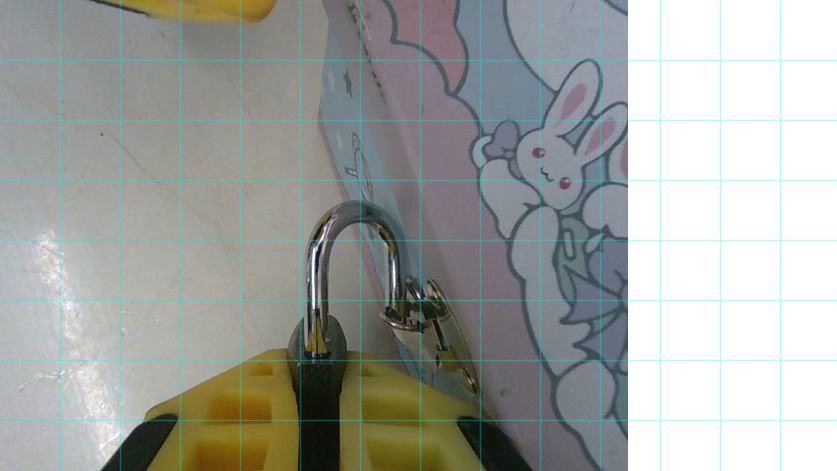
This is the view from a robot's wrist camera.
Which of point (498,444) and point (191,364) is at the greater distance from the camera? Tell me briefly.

Point (191,364) is farther.

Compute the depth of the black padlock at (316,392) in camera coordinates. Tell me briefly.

Around 2.8 inches.

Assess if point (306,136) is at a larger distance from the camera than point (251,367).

Yes.

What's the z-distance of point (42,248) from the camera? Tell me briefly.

It's 5.2 inches away.

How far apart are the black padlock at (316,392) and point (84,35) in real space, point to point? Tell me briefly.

approx 6.2 inches

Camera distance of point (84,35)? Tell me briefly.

Somewhere near 5.8 inches.

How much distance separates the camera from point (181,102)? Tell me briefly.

About 5.7 inches.

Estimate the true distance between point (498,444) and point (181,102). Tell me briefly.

I get 5.6 inches.

